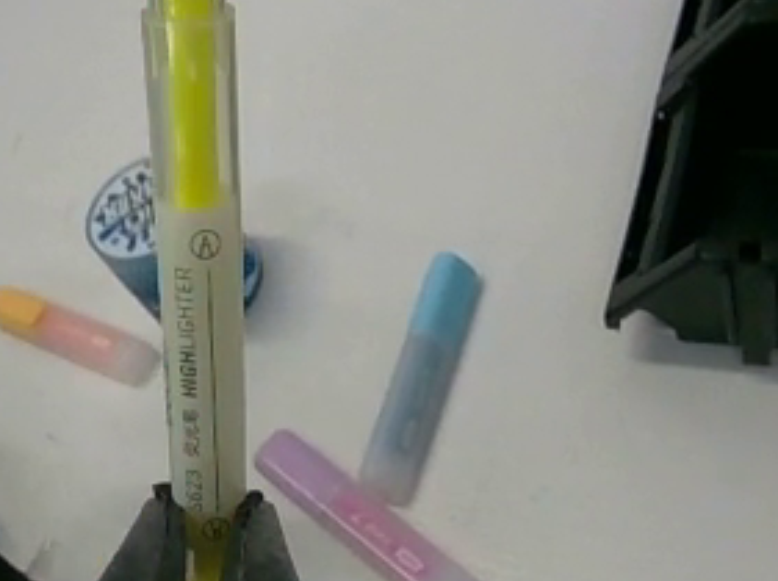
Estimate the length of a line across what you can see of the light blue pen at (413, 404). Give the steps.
Physical size ≈ 11.6 cm
Endpoints: (382, 497), (462, 258)
Size in the image = √((462 − 382)² + (497 − 258)²) = 252 px
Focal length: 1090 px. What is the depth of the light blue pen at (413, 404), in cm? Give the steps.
Depth = focal length × physical size ÷ size in the image = 1090 × 11.6 ÷ 252 = 50.2 cm
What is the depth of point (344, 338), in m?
0.517
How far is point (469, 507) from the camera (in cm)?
45.1
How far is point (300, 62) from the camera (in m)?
0.624
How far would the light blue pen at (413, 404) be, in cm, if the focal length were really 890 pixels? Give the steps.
Depth = focal length × physical size ÷ size in the image = 890 × 11.6 ÷ 252 = 41.0 cm
